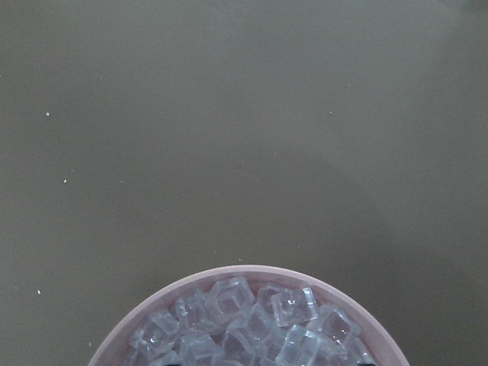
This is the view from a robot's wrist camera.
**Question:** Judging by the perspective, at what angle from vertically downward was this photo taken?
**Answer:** 10 degrees

